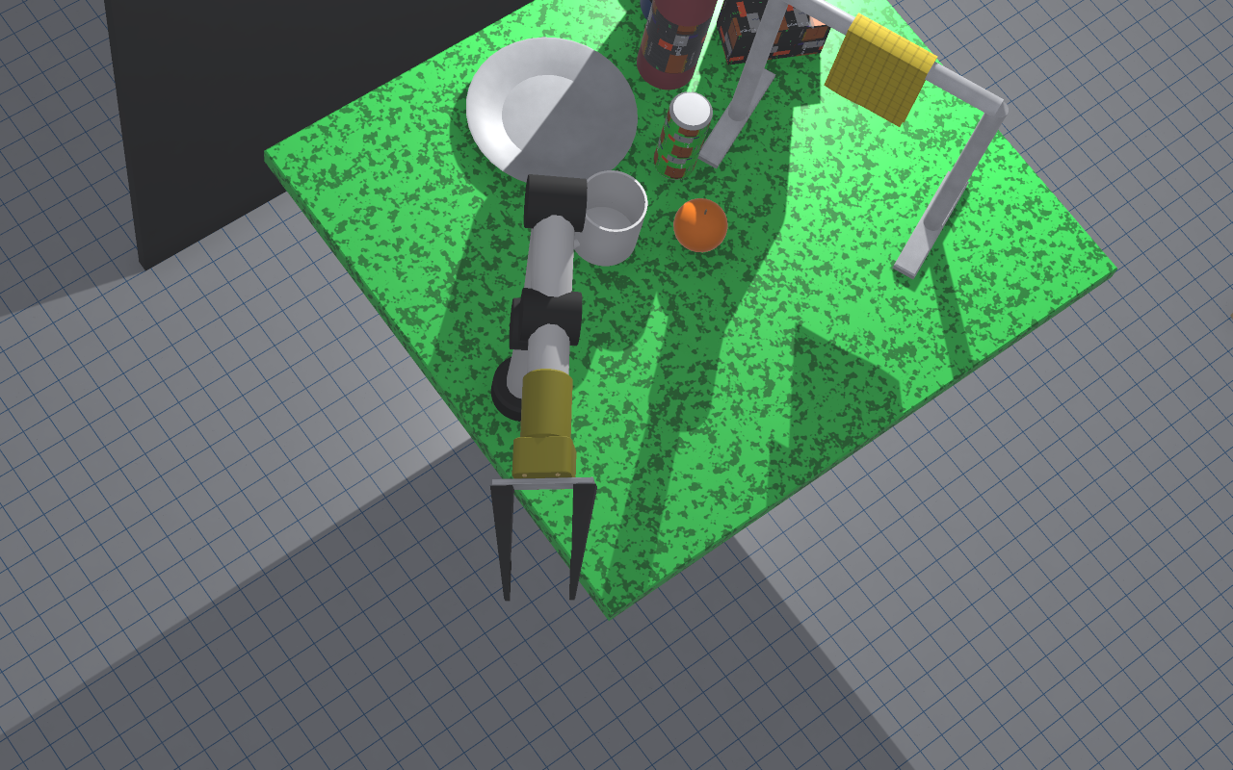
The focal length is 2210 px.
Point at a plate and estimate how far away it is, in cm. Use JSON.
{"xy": [551, 110], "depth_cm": 277.9}
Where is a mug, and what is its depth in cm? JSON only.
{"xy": [611, 218], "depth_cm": 273.0}
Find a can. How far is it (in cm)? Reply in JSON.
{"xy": [682, 135], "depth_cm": 266.3}
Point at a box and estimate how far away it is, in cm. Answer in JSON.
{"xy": [788, 40], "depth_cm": 282.3}
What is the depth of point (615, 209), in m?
2.73
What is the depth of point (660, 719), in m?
3.45
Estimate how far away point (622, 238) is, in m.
2.64
